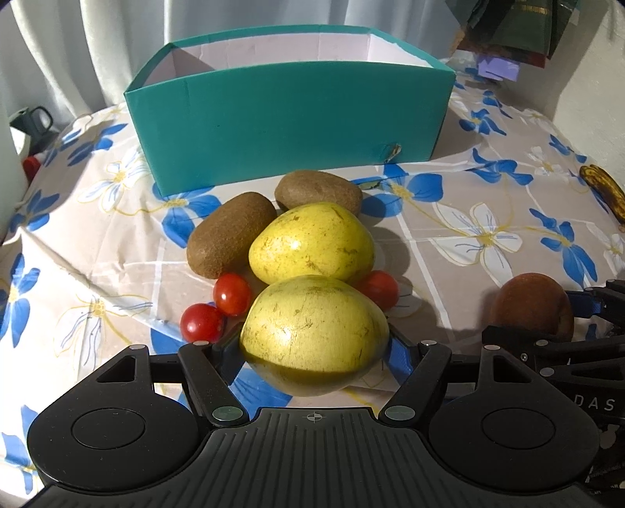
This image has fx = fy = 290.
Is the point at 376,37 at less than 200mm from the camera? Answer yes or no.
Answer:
No.
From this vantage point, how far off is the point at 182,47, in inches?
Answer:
I'd estimate 11.1in.
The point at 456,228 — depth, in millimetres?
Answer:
Around 235mm.
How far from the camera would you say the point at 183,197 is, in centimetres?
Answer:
About 24.7cm.
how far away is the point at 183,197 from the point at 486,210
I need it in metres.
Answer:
I get 0.293m.
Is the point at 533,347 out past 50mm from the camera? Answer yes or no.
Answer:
Yes.
